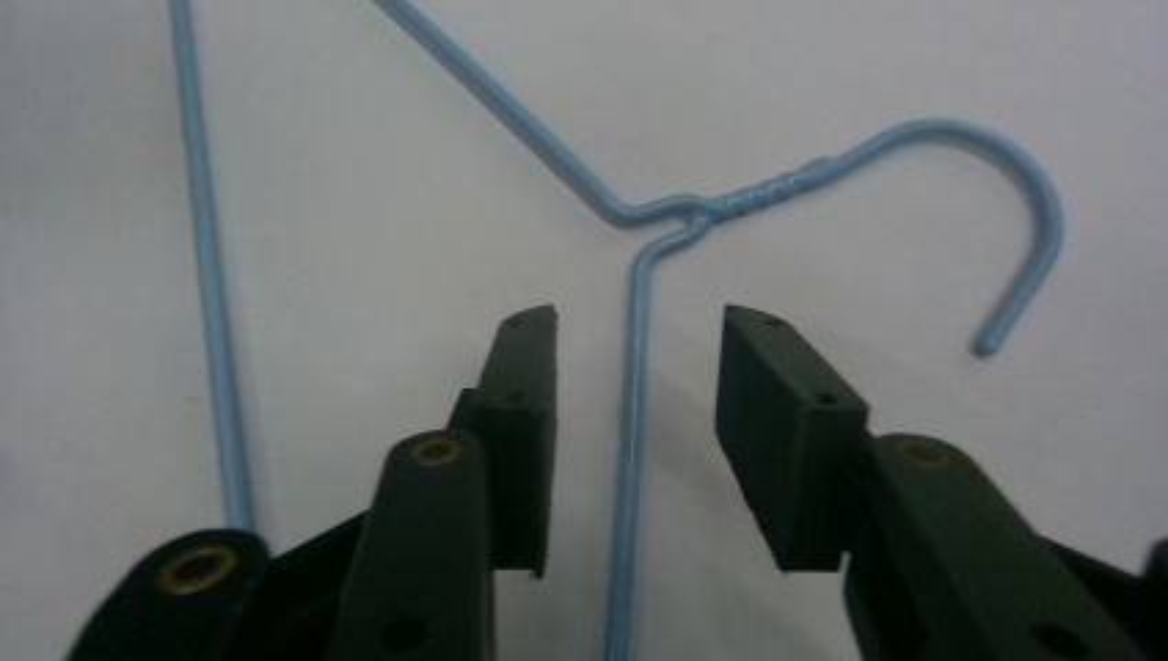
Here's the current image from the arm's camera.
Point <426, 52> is 0.0 inches above the table.
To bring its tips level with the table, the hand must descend 0.9 inches.
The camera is 5.1 inches above the table.
